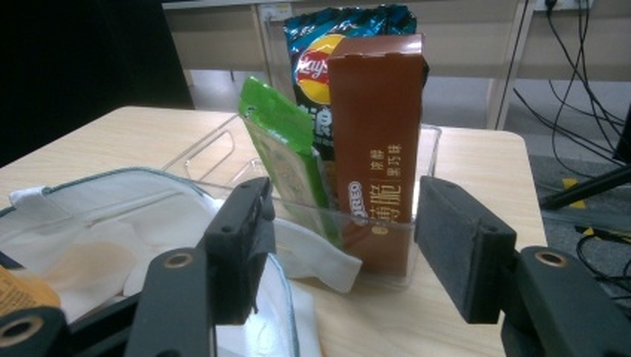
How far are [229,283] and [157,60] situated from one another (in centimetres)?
163.5

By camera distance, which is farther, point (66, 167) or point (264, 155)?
point (66, 167)

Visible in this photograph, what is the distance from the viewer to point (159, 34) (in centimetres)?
136.4

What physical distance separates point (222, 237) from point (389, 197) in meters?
0.17

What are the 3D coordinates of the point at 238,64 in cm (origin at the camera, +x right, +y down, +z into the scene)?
(-43.3, -65.0, 183.5)

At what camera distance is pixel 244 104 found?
0.29 meters

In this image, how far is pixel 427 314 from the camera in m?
0.26

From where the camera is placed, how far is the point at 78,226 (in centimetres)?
24.3

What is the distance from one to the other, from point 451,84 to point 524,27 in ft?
3.12

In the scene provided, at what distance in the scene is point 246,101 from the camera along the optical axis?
285 millimetres

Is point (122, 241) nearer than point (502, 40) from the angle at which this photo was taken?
Yes

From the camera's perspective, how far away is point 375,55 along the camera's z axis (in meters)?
0.17

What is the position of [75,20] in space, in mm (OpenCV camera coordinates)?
(-957, -635, 1282)

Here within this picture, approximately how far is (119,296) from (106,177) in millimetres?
136

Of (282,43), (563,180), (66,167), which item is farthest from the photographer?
(282,43)

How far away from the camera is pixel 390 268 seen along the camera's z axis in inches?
10.60

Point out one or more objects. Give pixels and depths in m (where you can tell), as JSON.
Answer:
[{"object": "brown box", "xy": [378, 140], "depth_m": 0.201}, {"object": "clear bin", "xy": [372, 223]}, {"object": "chips bag", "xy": [328, 51]}, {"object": "green packet", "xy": [287, 159], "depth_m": 0.246}]

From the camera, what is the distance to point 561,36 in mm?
1211
